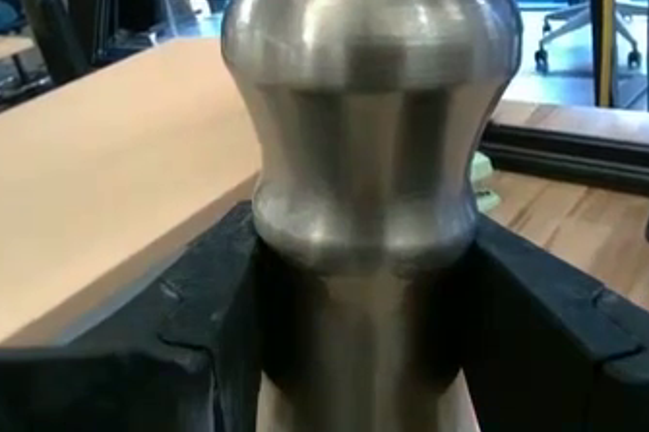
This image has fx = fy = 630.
<question>tell me up or down in the wrist image to point at the shiny silver flared stand seen at (370, 41)</question>
<answer>The gripper should go up.</answer>
<question>distance from camera to the shiny silver flared stand seen at (370, 41)? In mm, please.</question>
<answer>Depth: 74 millimetres.</answer>
